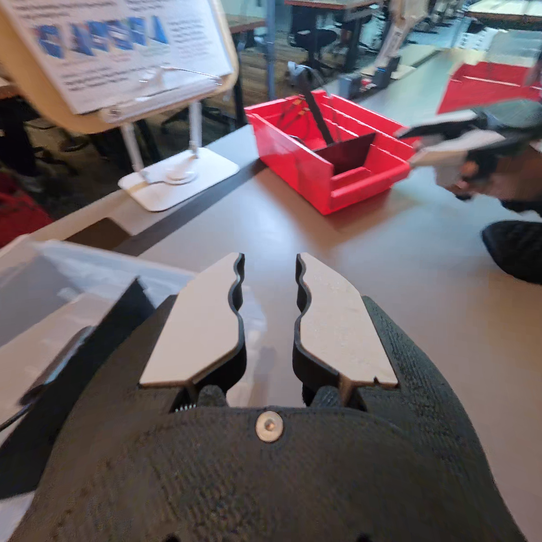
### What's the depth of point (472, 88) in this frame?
Approx. 58.7 cm.

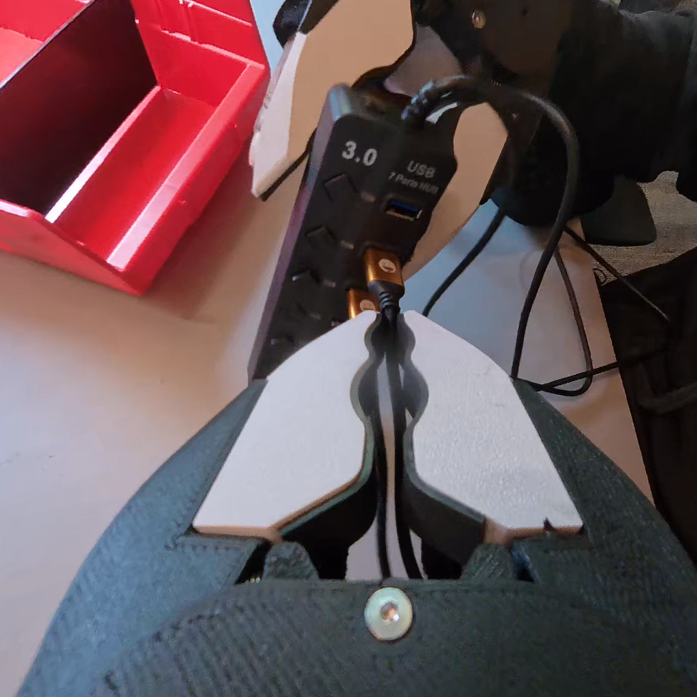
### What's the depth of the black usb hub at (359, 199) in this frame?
Approx. 13.5 cm.

